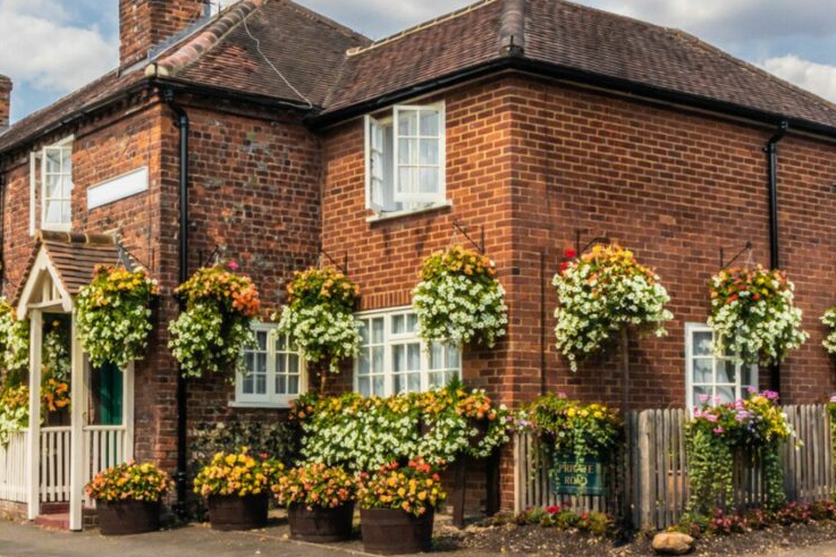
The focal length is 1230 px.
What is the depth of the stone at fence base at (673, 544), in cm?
1150.8
